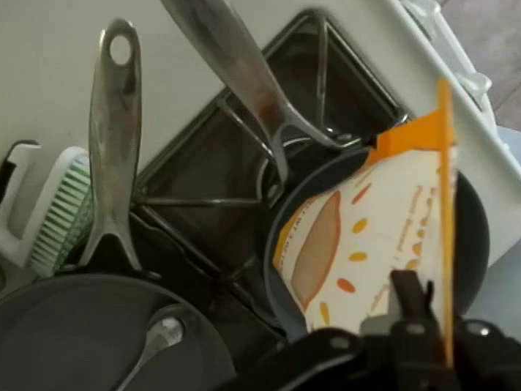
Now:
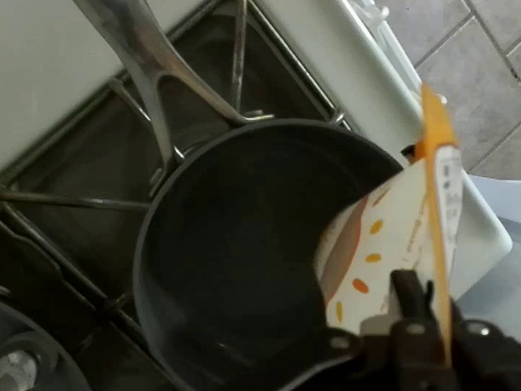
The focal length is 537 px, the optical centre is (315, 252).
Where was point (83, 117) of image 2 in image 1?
[195, 130]
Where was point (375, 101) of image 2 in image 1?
[432, 96]
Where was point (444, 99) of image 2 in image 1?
[479, 29]
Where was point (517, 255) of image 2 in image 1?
out of view
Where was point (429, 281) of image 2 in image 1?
on the gripper
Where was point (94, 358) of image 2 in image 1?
[211, 316]
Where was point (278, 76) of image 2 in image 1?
[350, 82]
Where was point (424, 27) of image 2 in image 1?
out of view
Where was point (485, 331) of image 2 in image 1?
on the gripper
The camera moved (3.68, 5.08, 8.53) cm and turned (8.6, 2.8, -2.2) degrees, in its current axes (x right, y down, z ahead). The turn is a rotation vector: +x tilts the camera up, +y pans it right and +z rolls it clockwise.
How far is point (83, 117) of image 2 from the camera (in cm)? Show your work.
Match in image 1: (195, 130)
Lens distortion: small
Without the rotation = (195, 130) rotated by (-8.6, -2.8, 2.2) degrees = (173, 207)
Parallax in x = 173 − 83 = 90 px
Pixels from centre = 173 − 315 = -142 px
Depth = (focal length × move right − pixels from centre × move ahead) ÷ parallax = (537 × 3.68 − (-142) × 8.53) ÷ 90 = (1976.16 − (-1211.26)) ÷ 90 = 3187.42 ÷ 90 = 35.4 cm
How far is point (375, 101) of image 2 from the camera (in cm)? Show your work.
Match in image 1: (432, 96)
Lens distortion: small
Without the rotation = (432, 96) rotated by (-8.6, -2.8, 2.2) degrees = (406, 185)
Parallax in y = 185 − 101 = 84 px
Pixels from centre = 185 − 252 = -67 px
Depth = (focal length × move down − pixels from centre × move ahead) ÷ parallax = (537 × 5.08 − (-67) × 8.53) ÷ 84 = (2727.96 − (-571.51)) ÷ 84 = 3299.47 ÷ 84 = 39.3 cm
